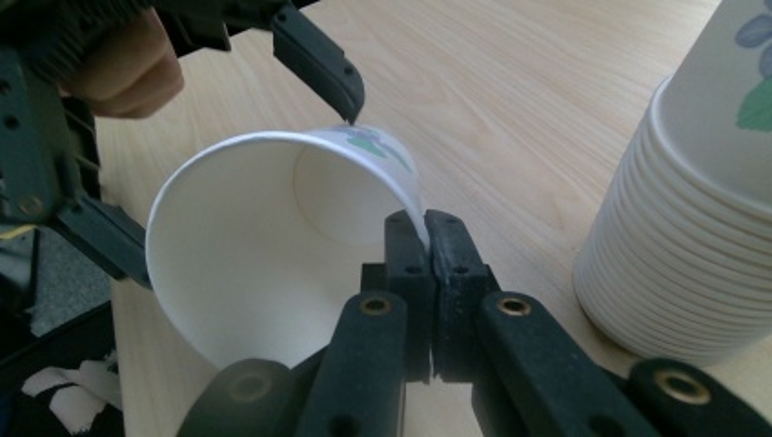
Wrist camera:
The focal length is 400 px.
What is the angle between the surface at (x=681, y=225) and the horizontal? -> 89°
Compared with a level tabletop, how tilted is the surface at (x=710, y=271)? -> 89°
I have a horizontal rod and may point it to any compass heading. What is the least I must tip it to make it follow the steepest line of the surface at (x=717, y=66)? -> 87°
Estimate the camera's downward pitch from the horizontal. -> 52°
